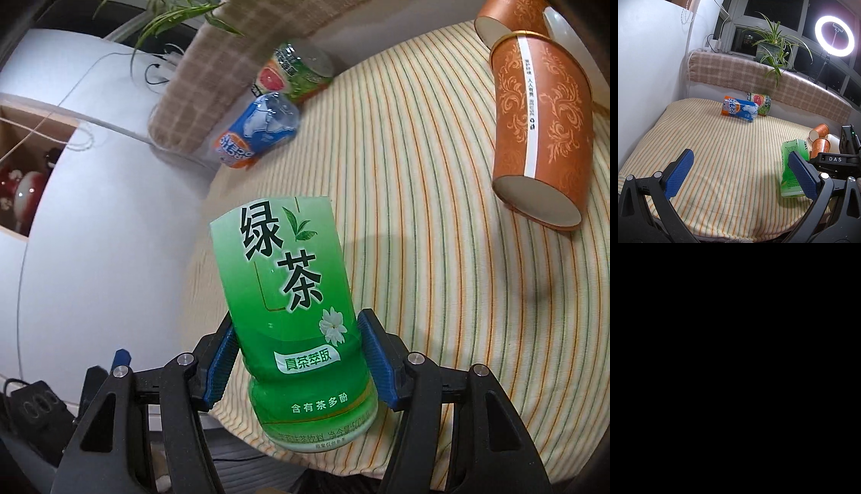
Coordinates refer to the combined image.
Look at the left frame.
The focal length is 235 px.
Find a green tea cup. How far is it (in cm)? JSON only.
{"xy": [289, 300], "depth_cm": 9.7}
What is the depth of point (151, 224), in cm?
43.3
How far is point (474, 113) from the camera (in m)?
0.11
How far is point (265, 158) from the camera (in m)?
0.31
